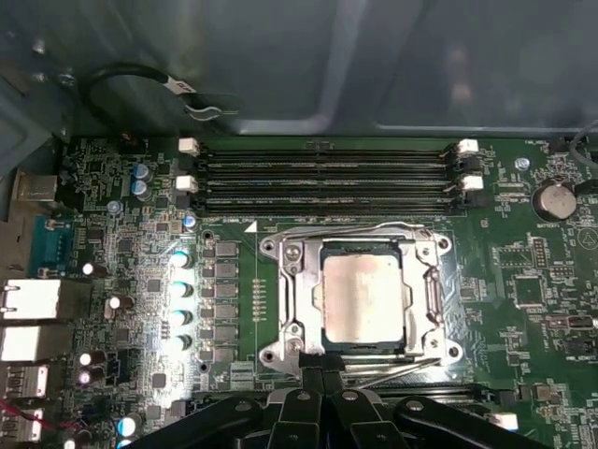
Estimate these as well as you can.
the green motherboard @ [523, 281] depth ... 20.2cm
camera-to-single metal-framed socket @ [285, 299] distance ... 18.9cm
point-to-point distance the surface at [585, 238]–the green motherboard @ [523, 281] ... 4.6cm
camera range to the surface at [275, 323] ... 19.1cm
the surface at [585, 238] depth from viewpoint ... 20.8cm
